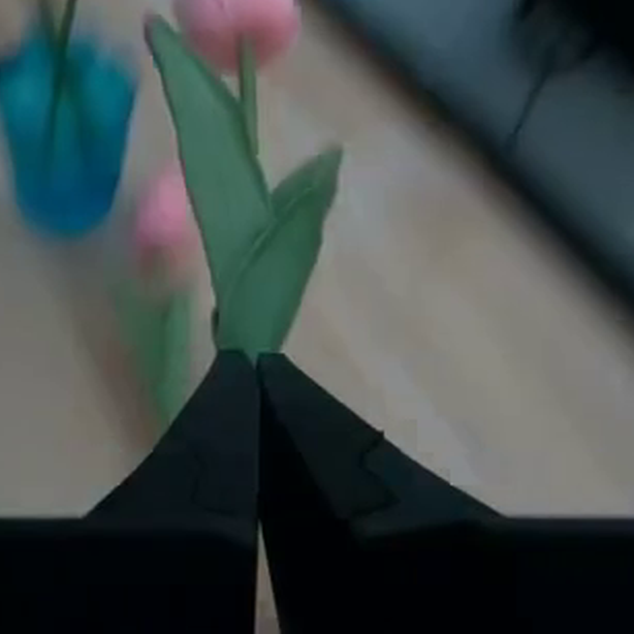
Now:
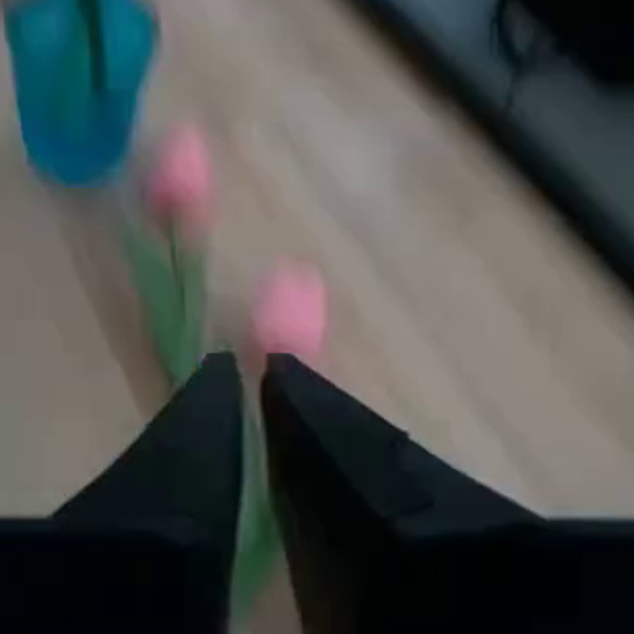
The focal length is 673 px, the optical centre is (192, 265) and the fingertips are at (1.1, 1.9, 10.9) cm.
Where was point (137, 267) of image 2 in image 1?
[123, 315]
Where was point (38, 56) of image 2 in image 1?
[19, 122]
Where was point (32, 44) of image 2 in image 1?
[13, 111]
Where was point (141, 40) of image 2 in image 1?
[119, 97]
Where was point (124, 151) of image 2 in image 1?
[112, 202]
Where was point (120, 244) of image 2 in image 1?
[107, 293]
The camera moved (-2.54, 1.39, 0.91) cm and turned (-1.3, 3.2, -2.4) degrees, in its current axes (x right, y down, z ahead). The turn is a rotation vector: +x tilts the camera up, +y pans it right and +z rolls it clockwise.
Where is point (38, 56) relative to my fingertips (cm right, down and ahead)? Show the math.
In image 1: (19, 122)
Lens distortion: small
Corrected for the turn = (19, 122) rotated by (1.3, -3.2, 2.4) degrees = (-16, 95)
Parallax in x = -16 - 38 = -54 px
Pixels from centre = -16 - 192 = -208 px
Depth = (focal length * move right - pixels from centre * move ahead) / parallax = (673 * (-2.54) - (-208) * 0.91) / (-54) = (-1709.42 - (-189.28)) / (-54) = -1520.14 / (-54) = 28.2 cm
Right of the camera = (x - centre x) * depth / focal length = (38 - 192) * 28.2 / 673 = -6.5 cm
Down from the camera = (y - centre y) * depth / focal length = (56 - 265) * 28.2 / 673 = -8.8 cm
From the fingertips = (right, down, depth) - fingertips = (-6.5, -8.8, 28.2) - (1.1, 1.9, 10.9) = (-7.6, -10.7, 17.3) cm
Between the fingers? no
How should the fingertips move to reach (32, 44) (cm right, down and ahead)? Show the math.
In image 1: (13, 111)
Lens distortion: small
Corrected for the turn = (13, 111) rotated by (1.3, -3.2, 2.4) degrees = (-22, 84)
Parallax in x = -22 - 32 = -54 px
Pixels from centre = -22 - 192 = -214 px
Depth = (focal length * move right - pixels from centre * move ahead) / parallax = (673 * (-2.54) - (-214) * 0.91) / (-54) = (-1709.42 - (-194.74)) / (-54) = -1514.68 / (-54) = 28.0 cm
Right of the camera = (x - centre x) * depth / focal length = (32 - 192) * 28.0 / 673 = -6.7 cm
Down from the camera = (y - centre y) * depth / focal length = (44 - 265) * 28.0 / 673 = -9.2 cm
From the fingertips = (right, down, depth) - fingertips = (-6.7, -9.2, 28.0) - (1.1, 1.9, 10.9) = (-7.8, -11.1, 17.1) cm
Between the fingers? no
